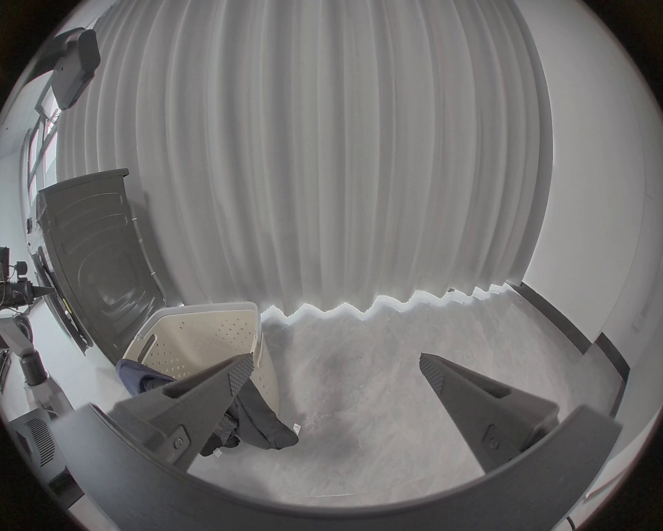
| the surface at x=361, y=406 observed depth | 51.2 cm |
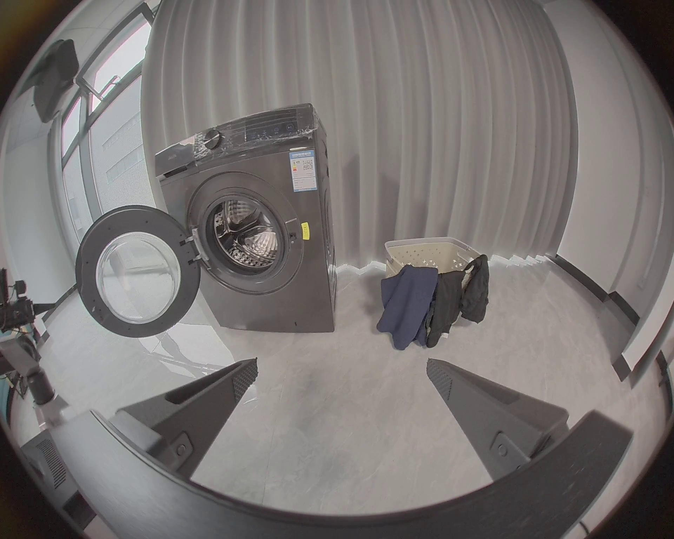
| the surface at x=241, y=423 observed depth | 45.8 cm |
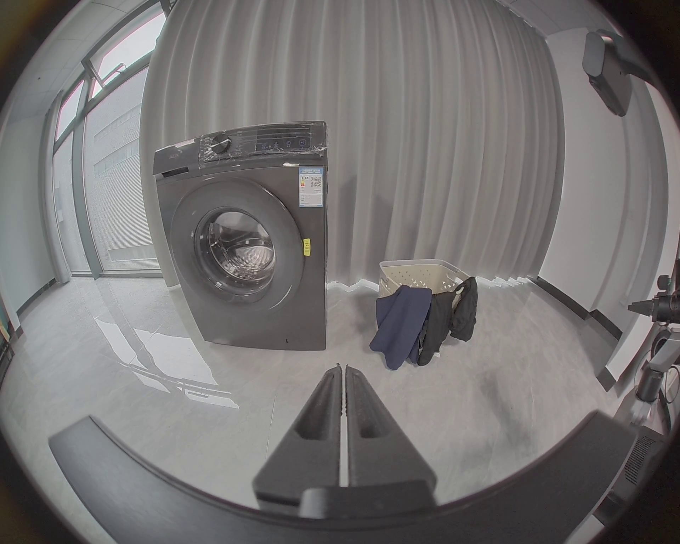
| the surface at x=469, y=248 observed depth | 123.1 cm |
